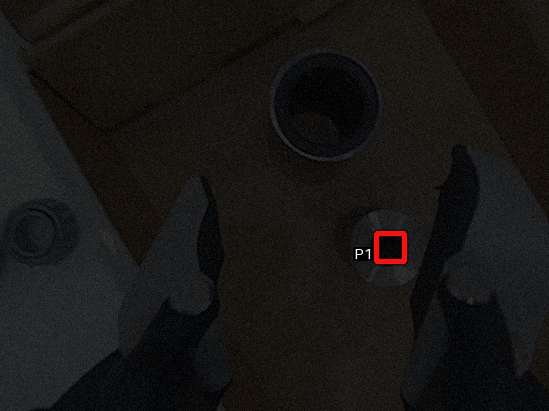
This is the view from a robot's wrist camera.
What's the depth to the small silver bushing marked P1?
From the viewpoint of this photo, the small silver bushing marked P1 is 222 millimeters away.
